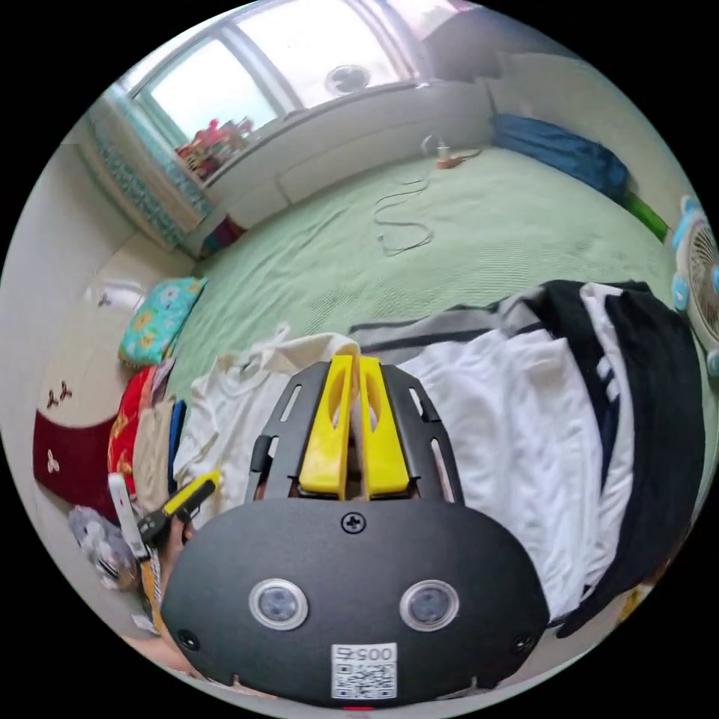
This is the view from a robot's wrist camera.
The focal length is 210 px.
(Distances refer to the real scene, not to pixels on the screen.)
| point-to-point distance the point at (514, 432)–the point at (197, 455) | 50.7 centimetres |
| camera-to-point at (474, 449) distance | 13.2 centimetres |
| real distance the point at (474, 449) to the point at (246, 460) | 31.5 centimetres |
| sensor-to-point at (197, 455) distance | 32.3 centimetres |
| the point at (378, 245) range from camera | 40.6 centimetres |
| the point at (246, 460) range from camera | 28.0 centimetres |
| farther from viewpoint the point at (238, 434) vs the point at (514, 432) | the point at (238, 434) |
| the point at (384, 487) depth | 5.9 centimetres |
